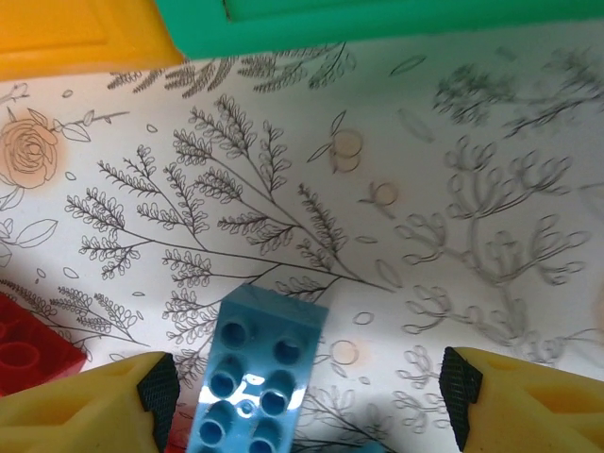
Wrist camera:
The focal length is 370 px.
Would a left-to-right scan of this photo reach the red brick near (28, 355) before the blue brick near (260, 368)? Yes
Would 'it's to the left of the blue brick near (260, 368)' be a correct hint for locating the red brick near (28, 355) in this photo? Yes
